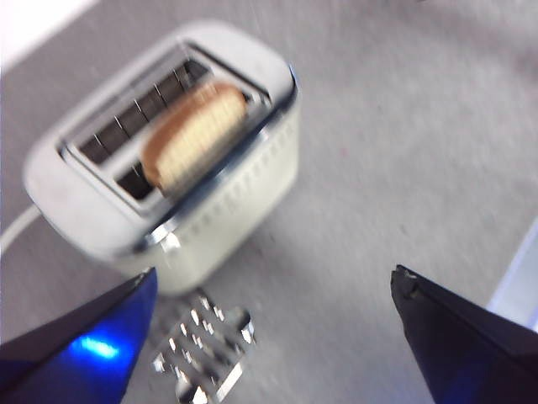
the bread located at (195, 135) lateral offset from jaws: 6.3 cm left
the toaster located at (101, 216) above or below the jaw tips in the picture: above
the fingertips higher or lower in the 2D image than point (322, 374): higher
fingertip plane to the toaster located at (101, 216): 17.4 cm
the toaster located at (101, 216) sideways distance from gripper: 14.2 cm left
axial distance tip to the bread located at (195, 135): 18.7 cm
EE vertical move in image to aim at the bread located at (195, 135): up
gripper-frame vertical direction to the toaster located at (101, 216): down
